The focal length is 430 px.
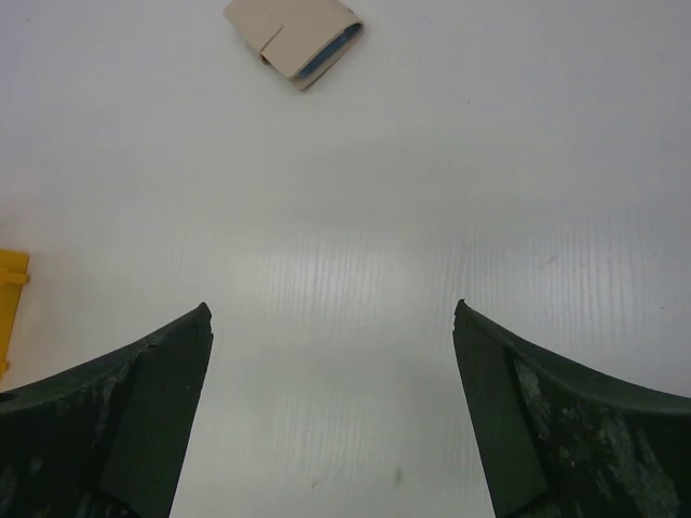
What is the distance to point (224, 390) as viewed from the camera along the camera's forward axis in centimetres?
33.7

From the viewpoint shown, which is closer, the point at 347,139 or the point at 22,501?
the point at 22,501

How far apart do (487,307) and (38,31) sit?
1.924ft

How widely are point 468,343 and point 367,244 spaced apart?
19.1cm

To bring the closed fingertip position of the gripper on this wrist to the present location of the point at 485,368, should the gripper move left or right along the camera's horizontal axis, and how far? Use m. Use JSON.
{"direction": "right", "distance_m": 0.043}

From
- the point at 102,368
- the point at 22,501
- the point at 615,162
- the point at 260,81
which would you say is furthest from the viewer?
the point at 260,81

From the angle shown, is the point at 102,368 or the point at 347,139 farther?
the point at 347,139

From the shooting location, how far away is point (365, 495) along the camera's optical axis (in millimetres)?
288

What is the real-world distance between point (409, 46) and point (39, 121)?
0.41 m

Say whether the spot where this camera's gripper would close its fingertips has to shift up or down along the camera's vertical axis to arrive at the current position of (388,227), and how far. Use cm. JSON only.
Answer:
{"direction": "up", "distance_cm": 4.5}

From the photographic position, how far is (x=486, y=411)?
0.12 meters

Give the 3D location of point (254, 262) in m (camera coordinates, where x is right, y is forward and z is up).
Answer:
(-0.077, 0.346, -0.001)

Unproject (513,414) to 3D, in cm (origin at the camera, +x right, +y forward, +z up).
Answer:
(3.7, 9.5, -3.5)

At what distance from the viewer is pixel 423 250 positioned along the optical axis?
0.30 meters

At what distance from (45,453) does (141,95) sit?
434 mm

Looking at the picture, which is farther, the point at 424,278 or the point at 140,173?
the point at 140,173

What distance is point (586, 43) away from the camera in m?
0.29

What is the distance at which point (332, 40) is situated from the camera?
13.17 inches

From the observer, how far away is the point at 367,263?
0.32m

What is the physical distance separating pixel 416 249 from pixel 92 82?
398 mm

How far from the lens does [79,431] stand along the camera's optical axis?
76 millimetres

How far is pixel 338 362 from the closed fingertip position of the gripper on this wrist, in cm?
16.9

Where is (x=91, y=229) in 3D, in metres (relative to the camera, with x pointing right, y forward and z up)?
(-0.253, 0.413, 0.031)

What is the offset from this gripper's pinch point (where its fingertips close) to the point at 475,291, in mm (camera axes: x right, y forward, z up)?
(92, 138, -1)

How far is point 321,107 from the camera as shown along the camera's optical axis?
1.149 feet

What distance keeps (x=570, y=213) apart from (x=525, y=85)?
98 millimetres

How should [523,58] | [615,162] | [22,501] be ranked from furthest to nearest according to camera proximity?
[523,58] → [615,162] → [22,501]
